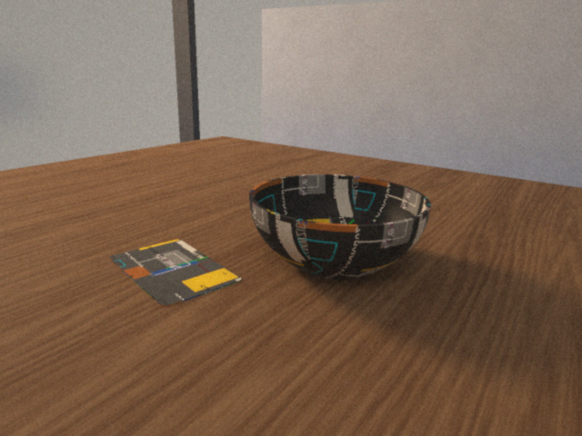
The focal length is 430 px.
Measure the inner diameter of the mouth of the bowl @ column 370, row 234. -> 11.5 cm
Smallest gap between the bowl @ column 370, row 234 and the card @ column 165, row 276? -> 2.7 cm
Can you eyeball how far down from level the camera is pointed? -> 19 degrees
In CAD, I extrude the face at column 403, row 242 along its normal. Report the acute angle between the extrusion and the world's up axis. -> 73 degrees
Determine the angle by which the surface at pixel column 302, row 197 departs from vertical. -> 20 degrees
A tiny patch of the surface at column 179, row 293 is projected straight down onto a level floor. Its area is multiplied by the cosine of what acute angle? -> 0 degrees
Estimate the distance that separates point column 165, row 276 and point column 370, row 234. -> 13.2 cm
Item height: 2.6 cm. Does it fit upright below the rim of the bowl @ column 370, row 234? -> yes
